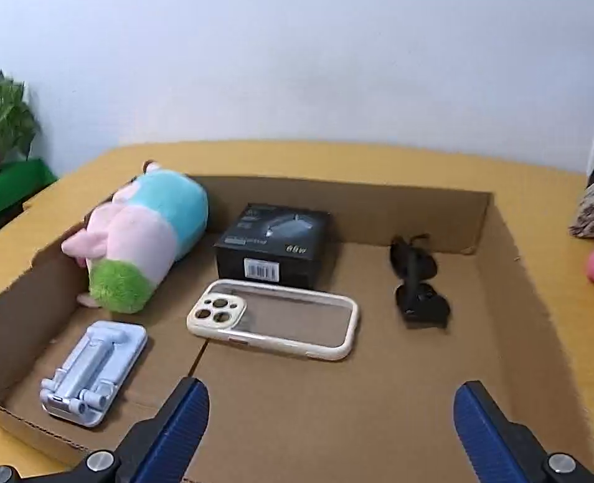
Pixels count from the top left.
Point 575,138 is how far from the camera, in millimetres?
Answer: ~735 millimetres
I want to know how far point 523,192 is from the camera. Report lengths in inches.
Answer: ~25.1 inches
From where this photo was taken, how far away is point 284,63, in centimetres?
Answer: ~82.7 centimetres
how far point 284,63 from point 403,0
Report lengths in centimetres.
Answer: ~30.6 centimetres
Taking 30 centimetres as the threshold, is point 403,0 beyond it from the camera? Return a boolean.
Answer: true
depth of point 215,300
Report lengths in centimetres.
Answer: ~35.6 centimetres
